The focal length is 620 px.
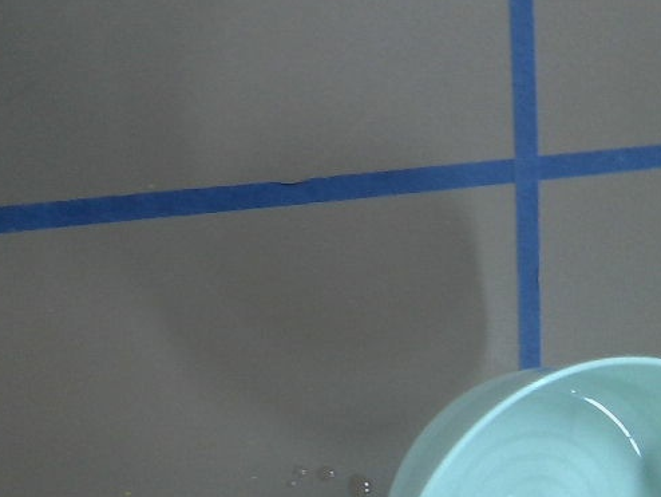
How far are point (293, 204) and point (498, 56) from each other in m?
0.093

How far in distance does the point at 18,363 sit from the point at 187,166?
0.095m

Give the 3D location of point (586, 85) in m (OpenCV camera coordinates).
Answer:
(0.097, -0.062, 0.235)

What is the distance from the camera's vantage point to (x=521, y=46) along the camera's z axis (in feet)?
0.753

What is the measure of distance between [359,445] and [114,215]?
0.423ft

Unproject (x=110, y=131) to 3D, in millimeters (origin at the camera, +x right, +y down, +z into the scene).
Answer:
(-76, -40, 219)

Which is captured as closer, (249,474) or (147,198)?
(147,198)

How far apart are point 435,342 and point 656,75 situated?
13.3 cm

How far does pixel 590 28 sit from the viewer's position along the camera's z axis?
9.12 inches

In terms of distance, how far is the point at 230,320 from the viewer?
234mm

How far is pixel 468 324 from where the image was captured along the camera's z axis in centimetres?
24.4

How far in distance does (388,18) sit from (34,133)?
0.426 feet

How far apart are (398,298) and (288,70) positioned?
9.3 centimetres

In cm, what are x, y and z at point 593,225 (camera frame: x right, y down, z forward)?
(10.4, -0.9, 24.3)

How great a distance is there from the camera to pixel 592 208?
0.242 metres

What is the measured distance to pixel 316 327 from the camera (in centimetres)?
23.8

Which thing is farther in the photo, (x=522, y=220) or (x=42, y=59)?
(x=522, y=220)

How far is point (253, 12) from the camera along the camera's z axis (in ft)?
0.716

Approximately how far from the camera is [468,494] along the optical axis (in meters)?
0.215

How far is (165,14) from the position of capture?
0.215 m
